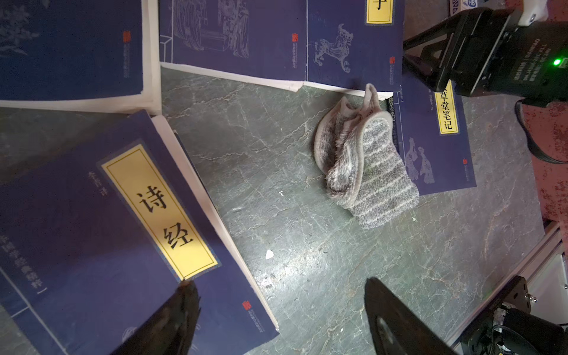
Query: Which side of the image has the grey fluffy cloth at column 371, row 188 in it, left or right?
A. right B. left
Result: A
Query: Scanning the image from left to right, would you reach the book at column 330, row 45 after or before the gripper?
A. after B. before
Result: A
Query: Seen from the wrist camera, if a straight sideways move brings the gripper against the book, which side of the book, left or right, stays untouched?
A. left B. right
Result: B
